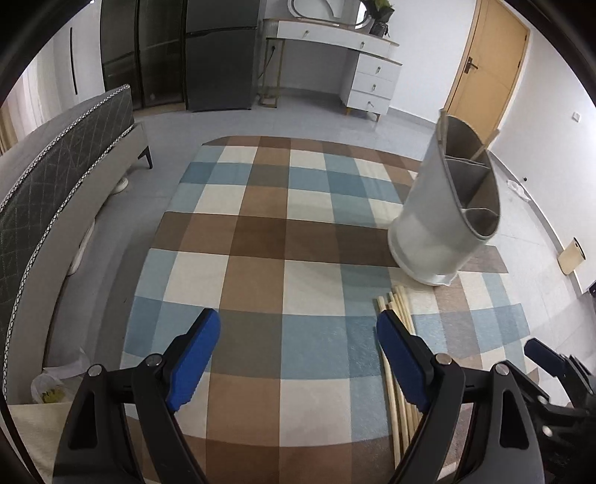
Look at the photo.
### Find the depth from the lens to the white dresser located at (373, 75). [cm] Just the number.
119.4

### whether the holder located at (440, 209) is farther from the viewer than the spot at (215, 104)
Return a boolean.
false

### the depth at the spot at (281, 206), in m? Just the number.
0.304

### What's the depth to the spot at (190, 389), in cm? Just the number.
7.1

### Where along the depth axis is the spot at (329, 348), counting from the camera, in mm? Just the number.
201

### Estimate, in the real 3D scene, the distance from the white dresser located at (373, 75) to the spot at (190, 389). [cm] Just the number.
182.6

